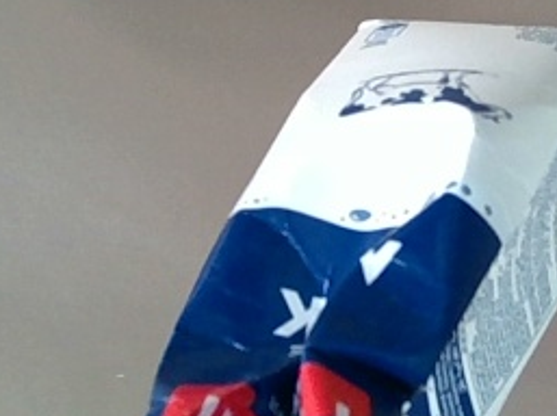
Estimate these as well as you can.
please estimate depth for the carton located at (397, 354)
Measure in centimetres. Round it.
12 cm
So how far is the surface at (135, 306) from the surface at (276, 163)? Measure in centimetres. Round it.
41 cm
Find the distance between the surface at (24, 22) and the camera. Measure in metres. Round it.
0.47 m
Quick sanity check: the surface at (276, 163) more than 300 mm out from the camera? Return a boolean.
false
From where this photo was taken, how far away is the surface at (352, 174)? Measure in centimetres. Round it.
15 cm
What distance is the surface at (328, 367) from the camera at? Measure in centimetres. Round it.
11 cm
